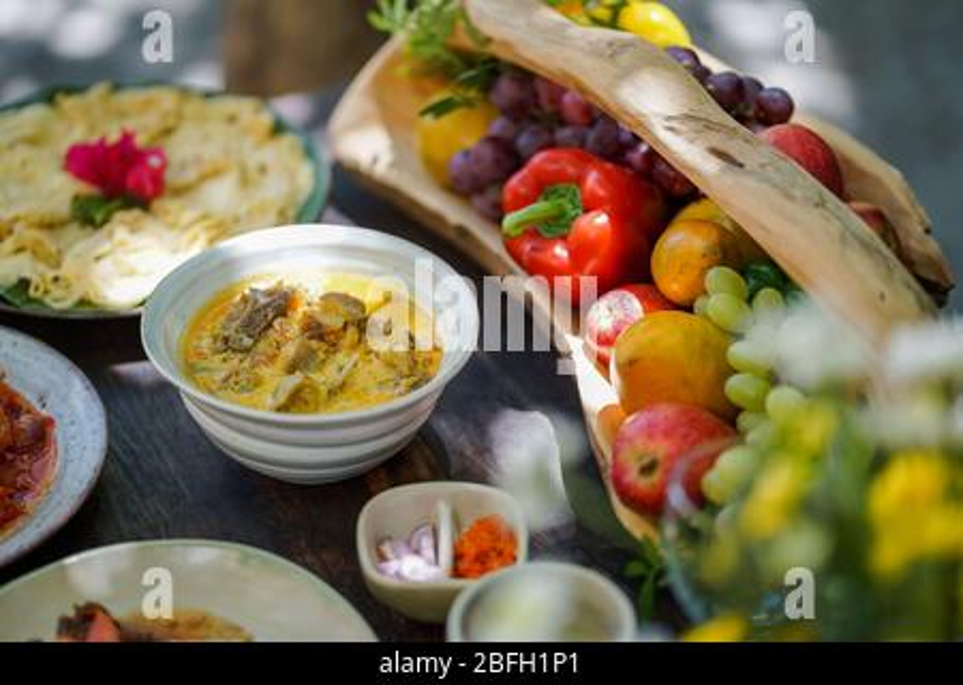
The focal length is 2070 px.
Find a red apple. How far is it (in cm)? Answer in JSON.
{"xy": [666, 452], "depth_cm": 100.8}
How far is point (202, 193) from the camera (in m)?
1.288
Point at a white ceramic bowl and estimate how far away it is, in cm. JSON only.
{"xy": [317, 431], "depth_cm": 103.1}
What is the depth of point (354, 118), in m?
1.349
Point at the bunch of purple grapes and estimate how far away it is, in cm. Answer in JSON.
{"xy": [591, 129], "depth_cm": 123.1}
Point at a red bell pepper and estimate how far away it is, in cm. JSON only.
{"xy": [581, 219], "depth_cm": 117.2}
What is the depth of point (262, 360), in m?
1.081
